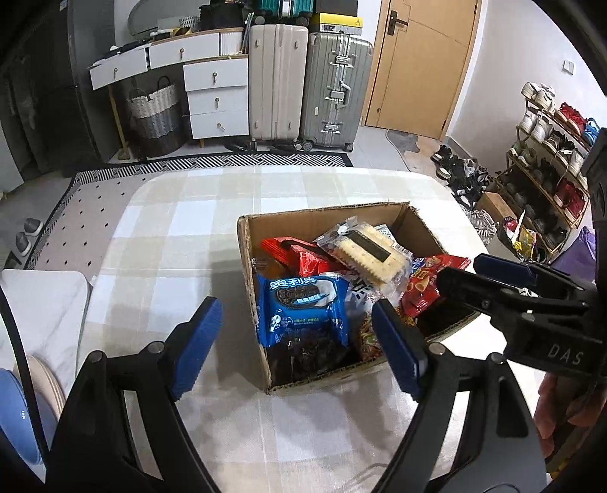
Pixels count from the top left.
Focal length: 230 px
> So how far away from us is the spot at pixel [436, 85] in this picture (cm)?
It's 170.8 centimetres away.
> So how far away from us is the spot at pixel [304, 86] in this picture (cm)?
It's 126.4 centimetres away.
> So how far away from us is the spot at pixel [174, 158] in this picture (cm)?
It's 143.2 centimetres away.
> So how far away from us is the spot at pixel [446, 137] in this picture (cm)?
It's 220.2 centimetres away.
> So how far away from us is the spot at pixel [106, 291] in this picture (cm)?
It's 27.8 centimetres away.
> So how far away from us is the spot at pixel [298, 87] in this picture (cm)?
It's 124.1 centimetres away.
